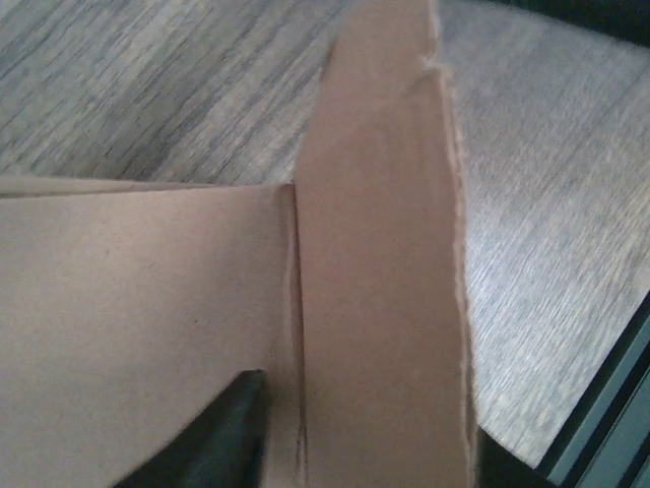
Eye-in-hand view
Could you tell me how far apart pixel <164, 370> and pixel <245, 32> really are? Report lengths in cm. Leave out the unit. 14.7
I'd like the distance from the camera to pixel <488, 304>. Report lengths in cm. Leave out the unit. 19.9
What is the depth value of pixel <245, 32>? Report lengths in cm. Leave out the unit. 17.6
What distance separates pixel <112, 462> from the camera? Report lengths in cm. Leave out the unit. 10.5
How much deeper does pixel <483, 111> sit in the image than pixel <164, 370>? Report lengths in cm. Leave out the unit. 9.1
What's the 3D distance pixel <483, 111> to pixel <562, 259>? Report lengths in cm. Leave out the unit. 8.7
